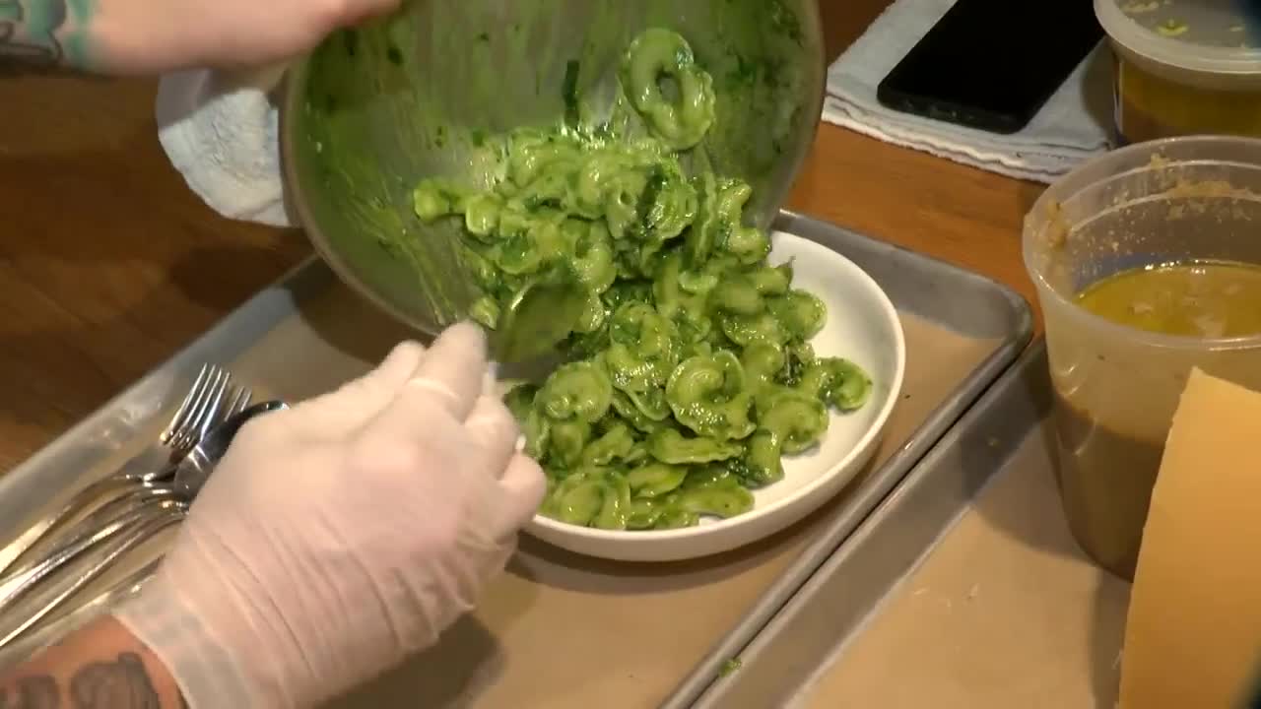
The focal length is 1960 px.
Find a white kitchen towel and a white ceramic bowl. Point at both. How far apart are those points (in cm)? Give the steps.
White kitchen towel: at (226, 139), depth ≈ 88.1 cm
White ceramic bowl: at (810, 471), depth ≈ 94.1 cm
Gap in the image plane ≈ 30.8 cm
Depth gap = 94.1 - 88.1 = 6.0 cm
Distance = sqrt(gap in the image plane^2 + depth gap^2) = sqrt(30.8^2 + 6.0^2) = 31.4 cm
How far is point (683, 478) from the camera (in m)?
0.920
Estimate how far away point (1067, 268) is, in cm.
87.6
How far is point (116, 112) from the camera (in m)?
1.285
